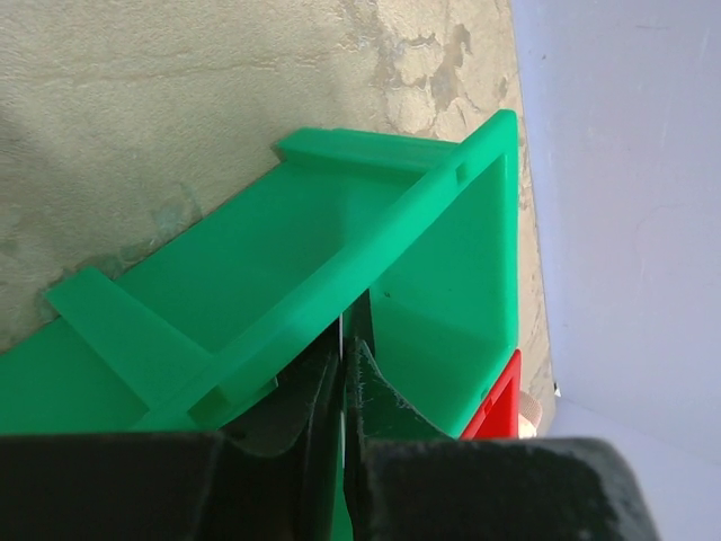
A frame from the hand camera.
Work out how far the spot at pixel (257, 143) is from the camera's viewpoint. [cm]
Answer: That's 16.3 cm.
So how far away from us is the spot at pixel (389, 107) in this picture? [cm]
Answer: Depth: 21.3 cm.
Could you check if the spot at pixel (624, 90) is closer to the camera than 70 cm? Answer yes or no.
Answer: Yes.
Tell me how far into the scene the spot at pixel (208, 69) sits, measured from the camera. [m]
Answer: I'd say 0.141 m.
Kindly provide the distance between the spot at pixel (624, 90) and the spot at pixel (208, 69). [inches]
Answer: 11.8 in or so.
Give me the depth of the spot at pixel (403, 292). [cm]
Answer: It's 21.4 cm away.
